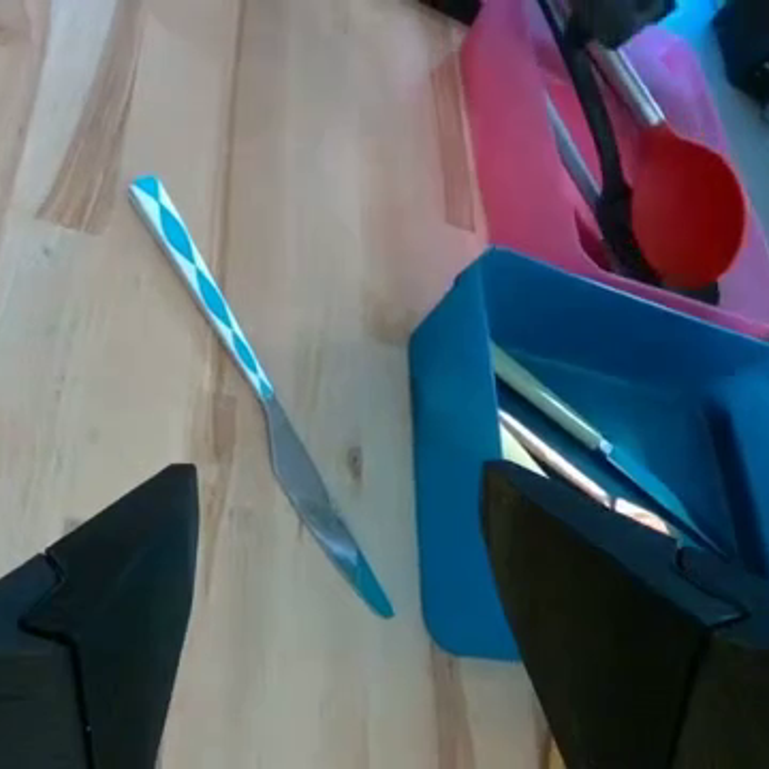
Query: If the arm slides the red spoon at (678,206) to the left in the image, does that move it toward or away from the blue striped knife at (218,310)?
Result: Toward
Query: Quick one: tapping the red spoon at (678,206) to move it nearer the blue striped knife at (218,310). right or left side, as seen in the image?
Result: Right
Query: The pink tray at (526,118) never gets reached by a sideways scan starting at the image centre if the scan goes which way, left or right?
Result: Left
